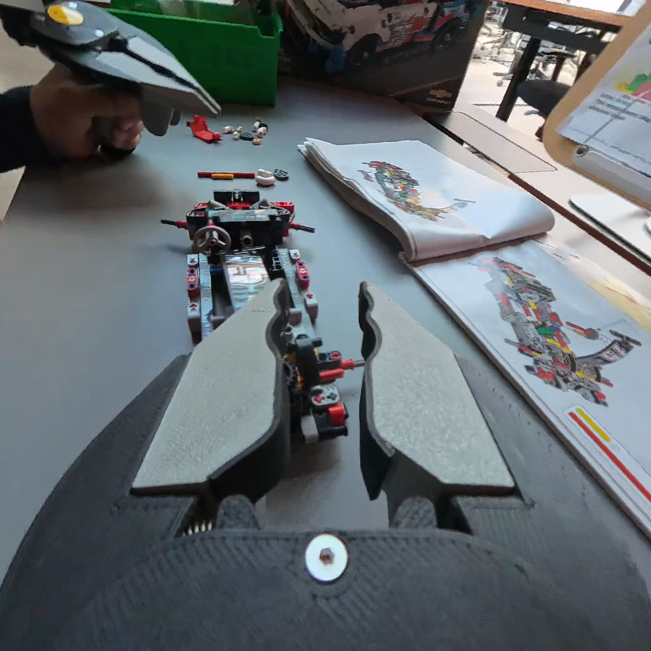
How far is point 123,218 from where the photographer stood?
0.32 m

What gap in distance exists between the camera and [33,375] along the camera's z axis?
204 mm

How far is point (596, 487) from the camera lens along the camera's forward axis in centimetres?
20.0

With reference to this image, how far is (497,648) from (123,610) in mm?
47

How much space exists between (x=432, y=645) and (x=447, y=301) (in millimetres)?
265

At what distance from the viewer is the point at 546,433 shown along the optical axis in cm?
22.0

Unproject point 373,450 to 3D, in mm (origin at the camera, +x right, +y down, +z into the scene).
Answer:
(10, 26, 72)

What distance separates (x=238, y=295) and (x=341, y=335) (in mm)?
92

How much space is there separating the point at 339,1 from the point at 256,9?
0.16 m

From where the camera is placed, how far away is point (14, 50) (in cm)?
298.4

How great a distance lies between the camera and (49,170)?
358 millimetres

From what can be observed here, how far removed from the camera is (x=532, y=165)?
0.53 metres

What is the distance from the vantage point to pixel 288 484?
0.595 ft

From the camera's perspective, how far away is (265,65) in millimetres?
525

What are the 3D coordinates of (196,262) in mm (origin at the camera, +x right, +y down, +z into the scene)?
(-99, -49, 265)

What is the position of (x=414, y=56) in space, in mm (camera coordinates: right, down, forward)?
(166, -505, 641)
